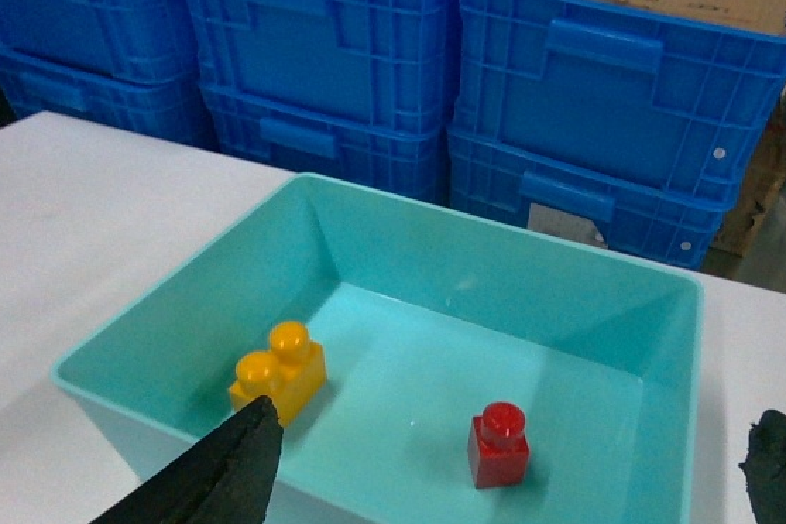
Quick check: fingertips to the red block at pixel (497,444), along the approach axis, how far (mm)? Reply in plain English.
Along where the gripper points, the separation between its tips and the red block at pixel (497,444) is 170 millimeters.
